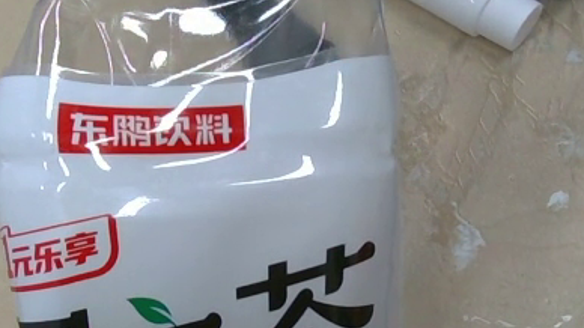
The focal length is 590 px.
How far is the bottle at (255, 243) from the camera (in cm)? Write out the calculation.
Physical size ≈ 6.0 cm
Opposite edges: (6, 250), (399, 240)
Size in pixels = sqrt((399 - 6)^2 + (250 - 240)^2) = 393 px
Distance = focal length * physical size / size in pixels = 590 * 6.0 / 393 = 9.0 cm
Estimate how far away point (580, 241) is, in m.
0.268
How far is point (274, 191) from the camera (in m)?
0.085
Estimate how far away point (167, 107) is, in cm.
8.3
